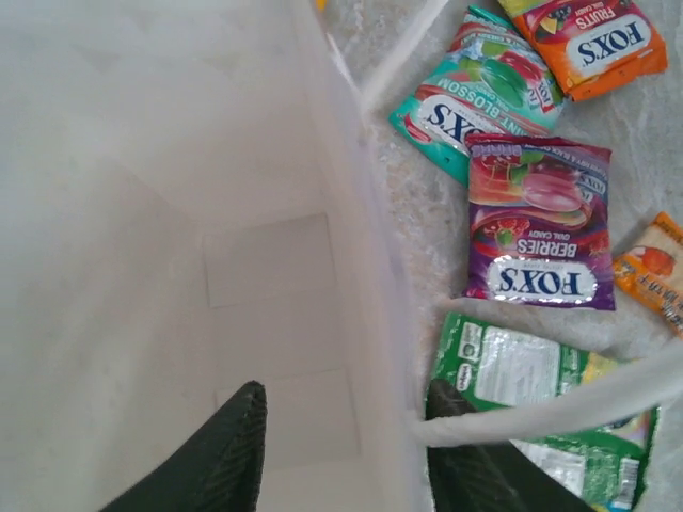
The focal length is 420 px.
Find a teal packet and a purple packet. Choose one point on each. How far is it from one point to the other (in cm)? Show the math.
Teal packet: at (492, 85), depth: about 36.5 cm
Purple packet: at (539, 235), depth: about 33.3 cm
Gap in the image plane: about 13.5 cm
Depth gap = 36.5 - 33.3 = 3.2 cm
Straight-line distance = sqrt(gap in the image plane^2 + depth gap^2) = sqrt(13.5^2 + 3.2^2) = 13.9 cm
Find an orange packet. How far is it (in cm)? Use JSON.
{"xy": [648, 272], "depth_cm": 35.1}
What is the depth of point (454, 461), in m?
0.075
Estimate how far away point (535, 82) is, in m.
0.372
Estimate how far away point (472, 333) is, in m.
0.337
